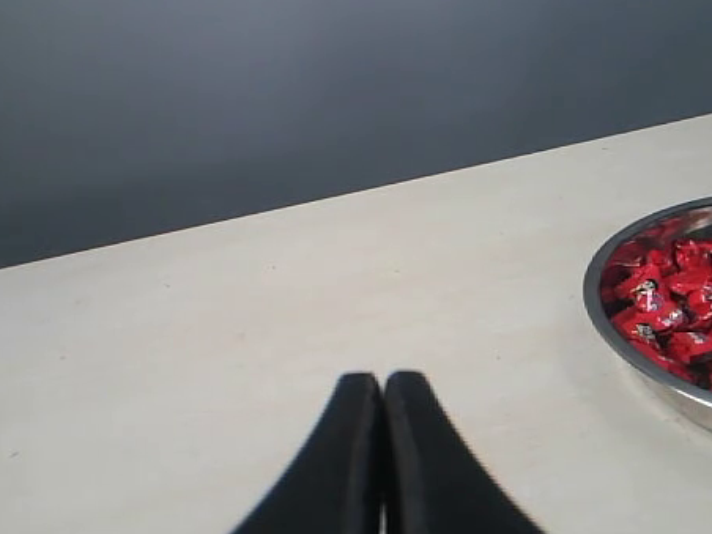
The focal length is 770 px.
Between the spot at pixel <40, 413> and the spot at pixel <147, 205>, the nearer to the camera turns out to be the spot at pixel <40, 413>.
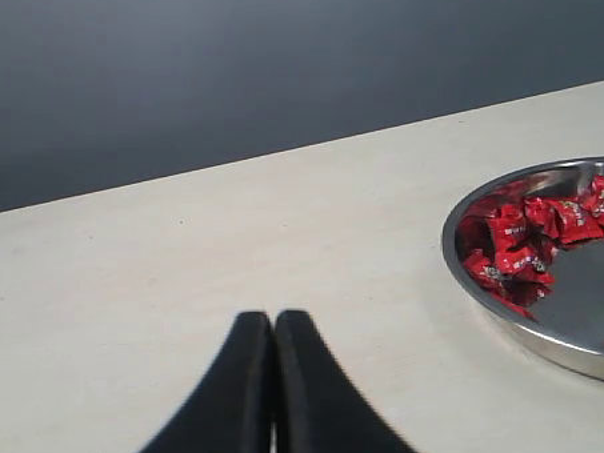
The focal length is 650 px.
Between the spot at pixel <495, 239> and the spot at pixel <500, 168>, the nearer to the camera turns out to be the spot at pixel <495, 239>.
